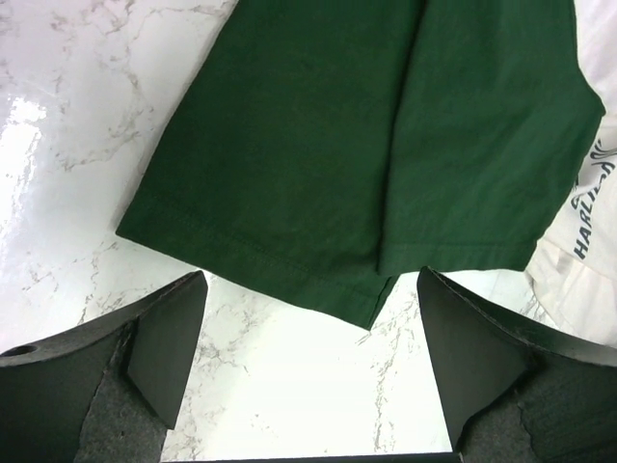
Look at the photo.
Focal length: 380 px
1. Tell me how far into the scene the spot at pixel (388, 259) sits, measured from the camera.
0.261 metres.
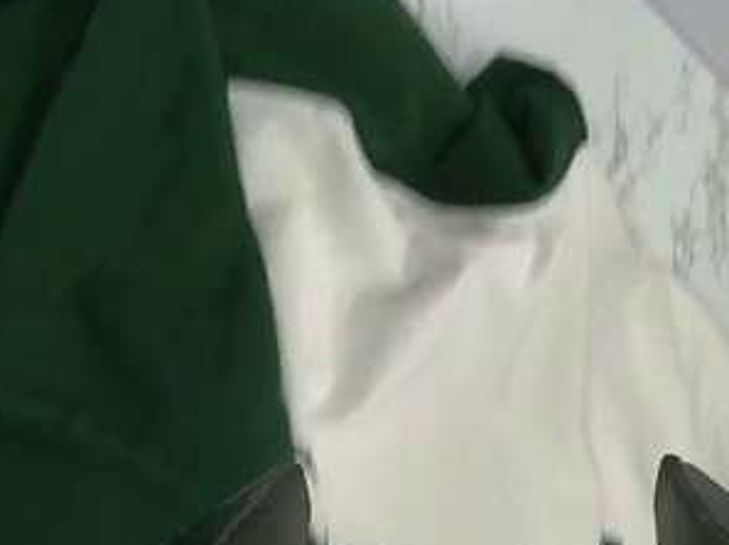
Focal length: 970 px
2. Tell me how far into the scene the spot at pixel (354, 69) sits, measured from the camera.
0.349 metres.
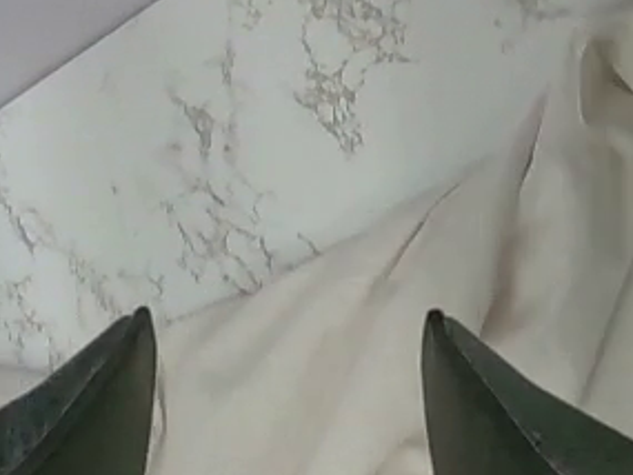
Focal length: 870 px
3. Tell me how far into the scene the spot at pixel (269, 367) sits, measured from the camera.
0.435 metres.
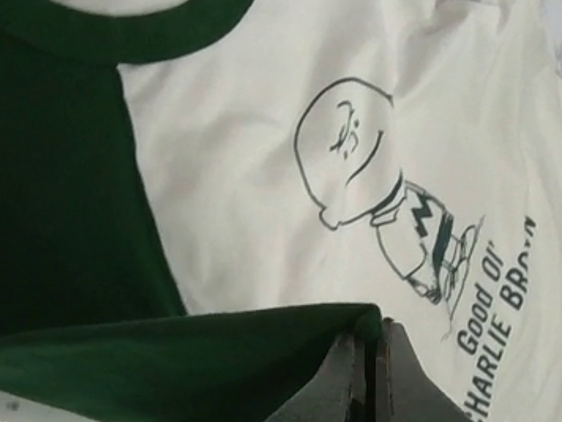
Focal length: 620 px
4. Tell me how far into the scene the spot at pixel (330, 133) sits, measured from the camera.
0.410 metres.
